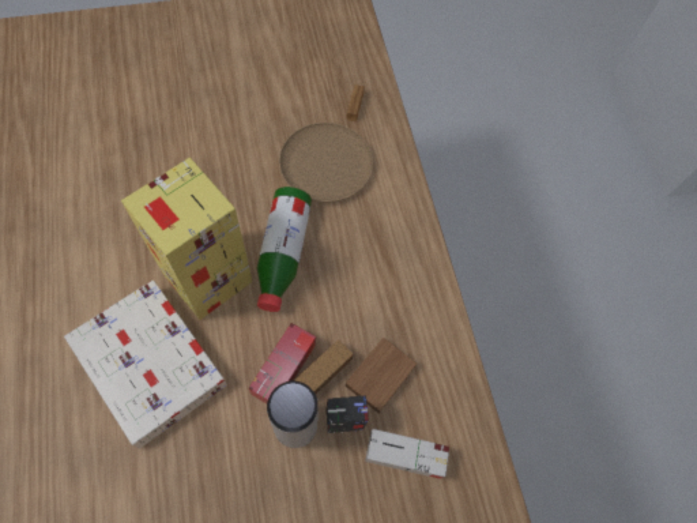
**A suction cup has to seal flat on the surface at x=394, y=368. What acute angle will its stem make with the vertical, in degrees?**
Approx. 0 degrees

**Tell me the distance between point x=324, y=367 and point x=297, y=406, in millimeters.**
Approx. 129 mm

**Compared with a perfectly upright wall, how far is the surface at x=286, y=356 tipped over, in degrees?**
Approx. 90 degrees

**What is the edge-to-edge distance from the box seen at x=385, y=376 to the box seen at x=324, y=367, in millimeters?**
Approx. 14 mm

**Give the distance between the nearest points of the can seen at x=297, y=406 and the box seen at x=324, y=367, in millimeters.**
Approx. 6 mm

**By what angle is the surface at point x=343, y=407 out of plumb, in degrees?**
Approx. 90 degrees

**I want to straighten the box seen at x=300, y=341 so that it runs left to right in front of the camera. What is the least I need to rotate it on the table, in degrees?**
Approx. 60 degrees

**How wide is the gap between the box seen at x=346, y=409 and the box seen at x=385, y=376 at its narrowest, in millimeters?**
Approx. 8 mm

